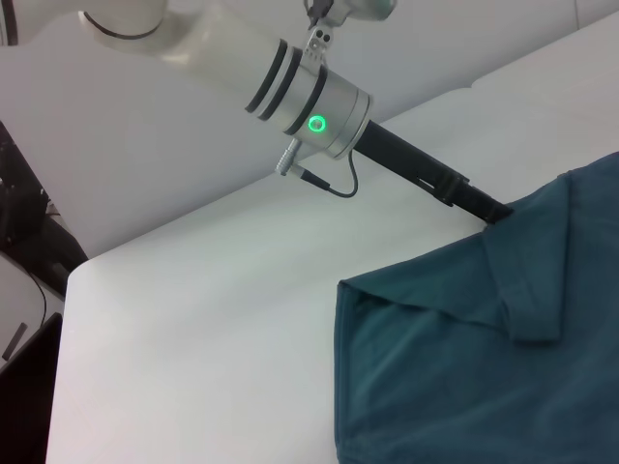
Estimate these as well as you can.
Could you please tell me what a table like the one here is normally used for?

Placing and working on things

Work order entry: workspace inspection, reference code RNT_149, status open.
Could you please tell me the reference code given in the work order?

The reference code is RNT_149.

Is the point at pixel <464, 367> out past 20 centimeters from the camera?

Yes

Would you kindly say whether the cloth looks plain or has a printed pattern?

The cloth looks plain, with no printed pattern visible.

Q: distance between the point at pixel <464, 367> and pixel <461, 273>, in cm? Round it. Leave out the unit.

10

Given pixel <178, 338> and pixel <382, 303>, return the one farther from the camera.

pixel <178, 338>

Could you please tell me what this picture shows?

A white and silver robot arm with a black gripper is touching a folded corner of a dark teal cloth on a white table.

